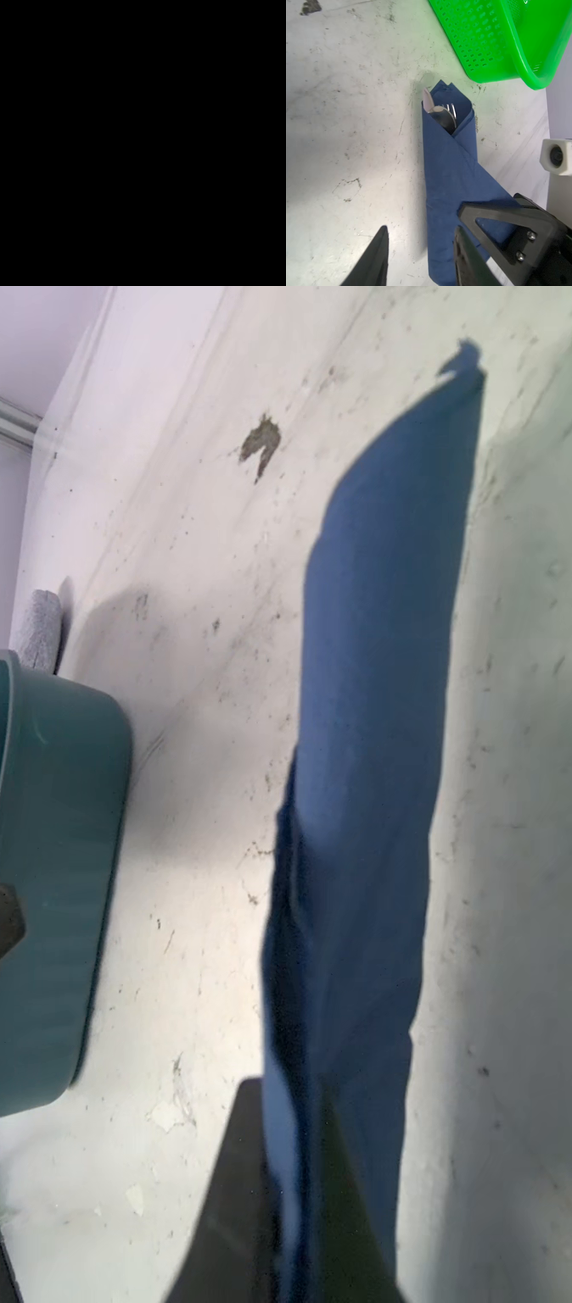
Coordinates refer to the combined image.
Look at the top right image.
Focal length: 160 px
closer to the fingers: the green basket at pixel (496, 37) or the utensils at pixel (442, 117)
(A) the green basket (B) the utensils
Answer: B
